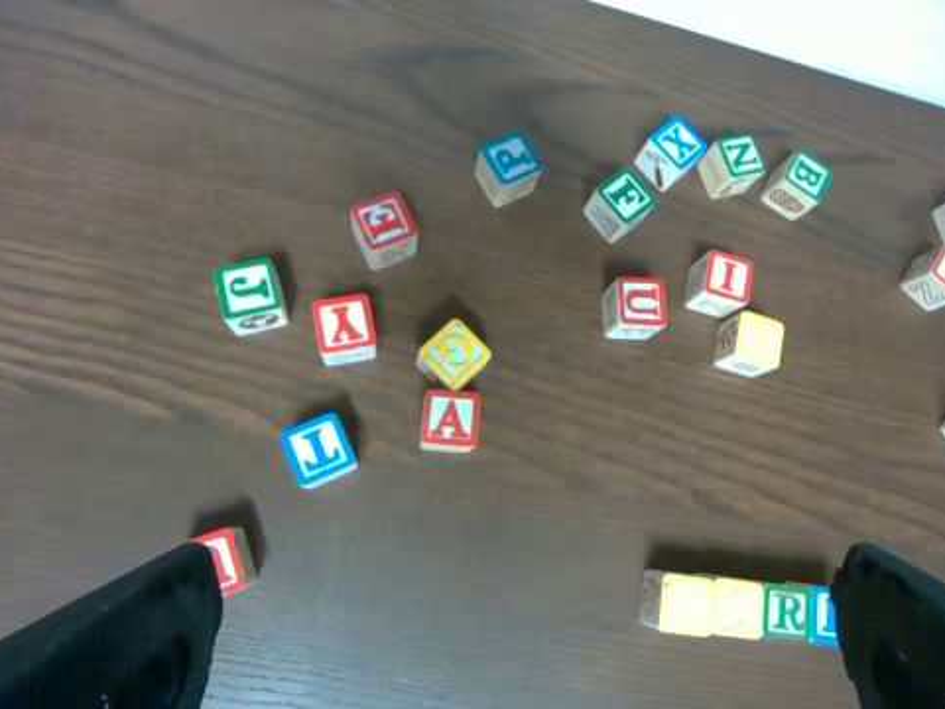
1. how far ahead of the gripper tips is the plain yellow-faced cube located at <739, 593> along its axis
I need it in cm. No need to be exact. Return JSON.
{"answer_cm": 19}
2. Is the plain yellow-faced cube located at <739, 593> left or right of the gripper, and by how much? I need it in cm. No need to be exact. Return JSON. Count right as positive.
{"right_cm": 12}
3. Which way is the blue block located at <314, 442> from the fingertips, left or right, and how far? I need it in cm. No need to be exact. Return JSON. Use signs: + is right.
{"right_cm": -11}
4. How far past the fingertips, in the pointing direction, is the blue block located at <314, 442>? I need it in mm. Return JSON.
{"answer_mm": 205}
